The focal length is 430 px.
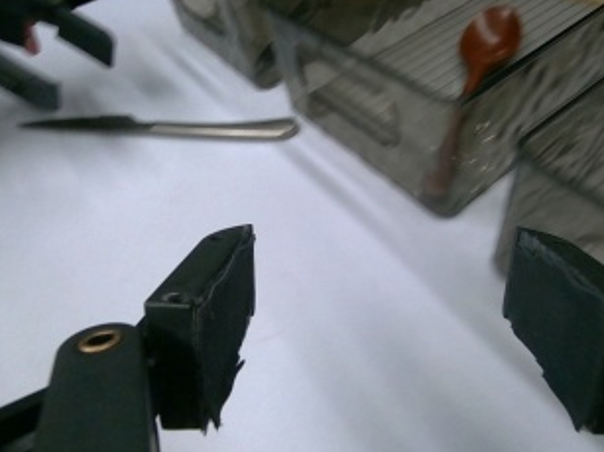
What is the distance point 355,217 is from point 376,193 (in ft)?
0.07

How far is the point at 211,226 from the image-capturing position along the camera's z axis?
0.25m

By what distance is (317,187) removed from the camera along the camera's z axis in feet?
0.83

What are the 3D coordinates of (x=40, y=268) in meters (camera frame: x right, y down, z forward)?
(-0.152, 0.025, 0.262)

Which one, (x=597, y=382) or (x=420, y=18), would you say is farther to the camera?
(x=420, y=18)

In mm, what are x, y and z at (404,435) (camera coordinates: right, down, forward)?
(40, 82, 164)

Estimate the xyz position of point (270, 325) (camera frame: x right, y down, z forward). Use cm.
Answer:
(-1.5, 4.7, 20.6)

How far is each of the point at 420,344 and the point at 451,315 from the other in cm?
2.0

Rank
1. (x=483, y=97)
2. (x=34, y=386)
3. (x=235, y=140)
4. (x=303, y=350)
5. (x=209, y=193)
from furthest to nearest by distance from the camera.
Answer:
(x=235, y=140)
(x=209, y=193)
(x=34, y=386)
(x=303, y=350)
(x=483, y=97)

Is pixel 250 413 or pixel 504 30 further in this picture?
pixel 504 30

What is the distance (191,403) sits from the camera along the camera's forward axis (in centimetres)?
7.2

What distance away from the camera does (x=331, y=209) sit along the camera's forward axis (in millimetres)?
242

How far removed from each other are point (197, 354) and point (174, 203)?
21.5 centimetres

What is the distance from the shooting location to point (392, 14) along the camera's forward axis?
31.4 centimetres

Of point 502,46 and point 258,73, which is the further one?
point 258,73

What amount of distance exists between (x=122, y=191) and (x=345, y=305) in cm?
17.3

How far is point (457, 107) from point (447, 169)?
0.04m

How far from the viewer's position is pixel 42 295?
9.82 inches

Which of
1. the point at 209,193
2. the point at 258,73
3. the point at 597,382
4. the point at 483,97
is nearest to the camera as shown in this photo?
the point at 597,382

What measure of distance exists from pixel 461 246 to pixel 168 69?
0.964ft

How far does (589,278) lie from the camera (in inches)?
2.74

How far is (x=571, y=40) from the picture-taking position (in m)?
0.18

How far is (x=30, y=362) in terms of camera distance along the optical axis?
224 mm
